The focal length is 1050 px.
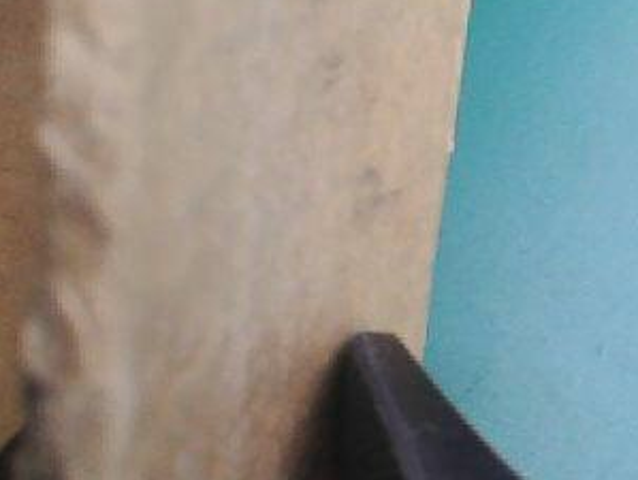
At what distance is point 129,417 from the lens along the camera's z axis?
0.250 ft

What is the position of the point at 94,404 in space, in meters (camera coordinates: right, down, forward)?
(-0.016, 0.012, 0.075)

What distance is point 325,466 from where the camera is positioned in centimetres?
12.4

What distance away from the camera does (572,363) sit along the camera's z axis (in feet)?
1.183

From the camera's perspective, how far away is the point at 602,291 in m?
0.367

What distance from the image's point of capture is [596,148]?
1.253 feet

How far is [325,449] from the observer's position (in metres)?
0.123

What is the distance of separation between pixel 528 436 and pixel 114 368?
0.297 meters

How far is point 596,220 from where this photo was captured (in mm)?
374

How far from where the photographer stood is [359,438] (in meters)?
0.108

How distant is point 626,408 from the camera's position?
354mm

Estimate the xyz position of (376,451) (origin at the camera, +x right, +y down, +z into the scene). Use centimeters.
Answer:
(0.5, 1.9, 10.1)

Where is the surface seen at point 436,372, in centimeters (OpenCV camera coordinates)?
(3.9, 4.4, 36.6)
